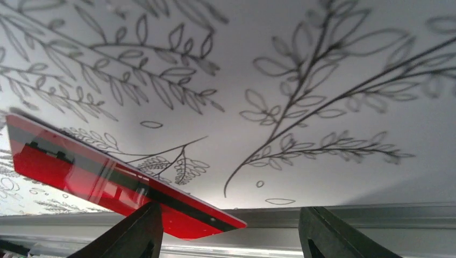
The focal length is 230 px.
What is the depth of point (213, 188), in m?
0.072
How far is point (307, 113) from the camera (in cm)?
4.2
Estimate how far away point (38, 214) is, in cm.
15.6
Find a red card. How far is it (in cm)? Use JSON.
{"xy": [56, 160], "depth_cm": 8.0}
